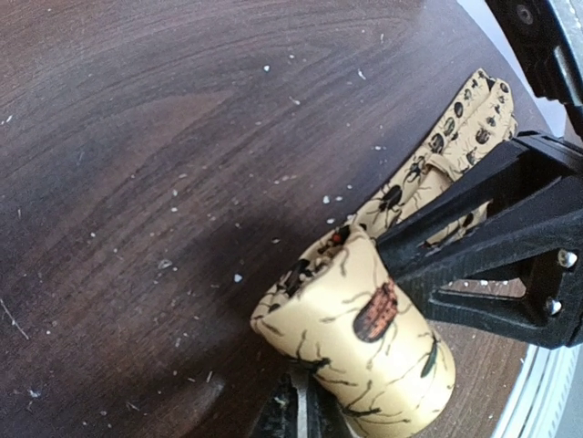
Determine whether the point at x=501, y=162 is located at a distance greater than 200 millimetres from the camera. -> No
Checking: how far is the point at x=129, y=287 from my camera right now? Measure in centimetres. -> Somewhere near 9.6 centimetres.
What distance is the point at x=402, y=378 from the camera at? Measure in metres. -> I'd estimate 0.076 metres.
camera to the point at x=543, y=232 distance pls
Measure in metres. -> I'd say 0.070 metres.
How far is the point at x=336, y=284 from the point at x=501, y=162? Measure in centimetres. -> Roughly 8.8 centimetres.
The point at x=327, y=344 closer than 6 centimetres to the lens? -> No
